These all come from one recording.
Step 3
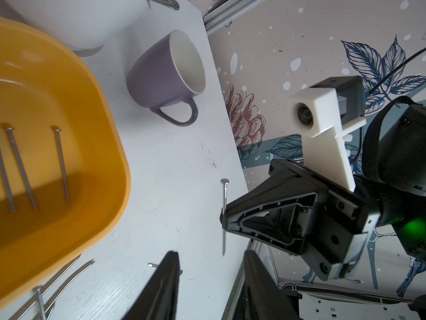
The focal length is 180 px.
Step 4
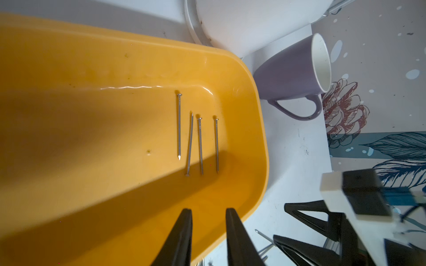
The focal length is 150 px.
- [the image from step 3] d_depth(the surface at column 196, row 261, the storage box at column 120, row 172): 0.17 metres
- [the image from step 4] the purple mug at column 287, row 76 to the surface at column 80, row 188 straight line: 0.28 metres
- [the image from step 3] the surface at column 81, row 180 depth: 0.20 metres
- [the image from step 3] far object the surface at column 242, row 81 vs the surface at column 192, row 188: the surface at column 242, row 81
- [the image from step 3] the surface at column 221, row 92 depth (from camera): 0.59 metres
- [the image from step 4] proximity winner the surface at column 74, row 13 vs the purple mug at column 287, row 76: the surface at column 74, row 13
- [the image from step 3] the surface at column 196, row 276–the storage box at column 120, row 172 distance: 0.26 metres
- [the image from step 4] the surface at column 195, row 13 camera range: 0.19 metres
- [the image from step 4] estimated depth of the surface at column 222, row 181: 0.21 metres
